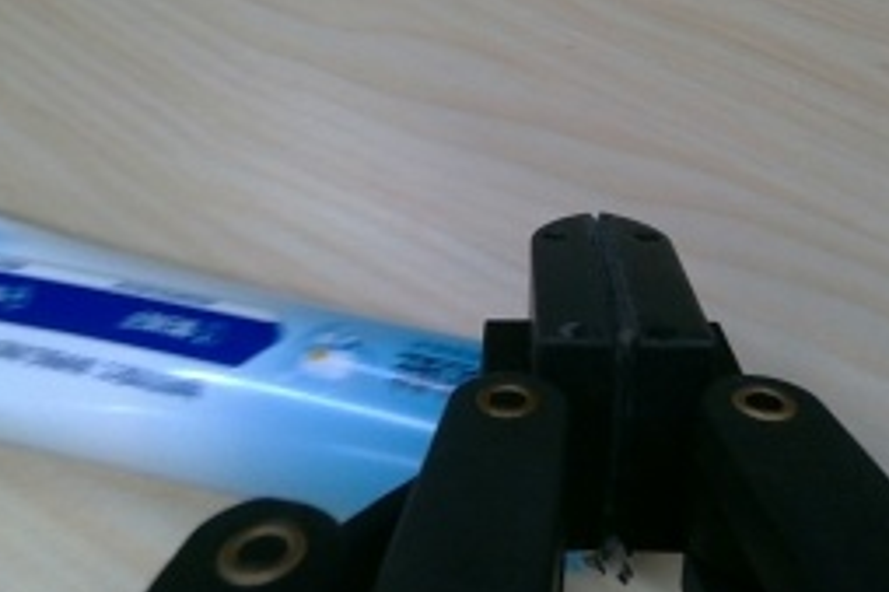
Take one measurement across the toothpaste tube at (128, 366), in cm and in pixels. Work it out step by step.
Real size ≈ 4.2 cm
Edges: (112, 459), (147, 262)
Size in the image = √((147 - 112)² + (459 - 262)²) = 200 px
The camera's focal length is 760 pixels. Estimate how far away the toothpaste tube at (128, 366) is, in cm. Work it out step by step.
Depth = focal length · real size / size in the image = 760 · 4.2 / 200 = 16.0 cm
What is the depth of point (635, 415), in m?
0.078
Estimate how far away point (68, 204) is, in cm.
19.4
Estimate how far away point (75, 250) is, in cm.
17.7
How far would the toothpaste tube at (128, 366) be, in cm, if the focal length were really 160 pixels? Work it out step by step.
Depth = focal length · real size / size in the image = 160 · 4.2 / 200 = 3.4 cm
